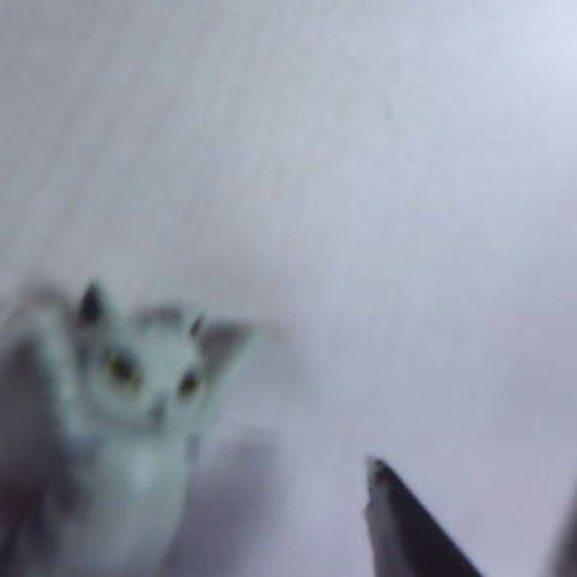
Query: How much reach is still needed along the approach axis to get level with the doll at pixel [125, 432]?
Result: 7 millimeters
